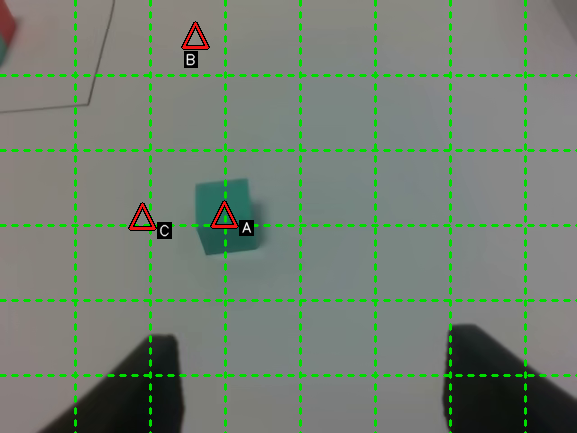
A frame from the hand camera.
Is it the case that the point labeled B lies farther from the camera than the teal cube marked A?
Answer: Yes.
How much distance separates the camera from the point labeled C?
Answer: 0.369 metres.
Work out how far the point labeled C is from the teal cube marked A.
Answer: 0.089 metres.
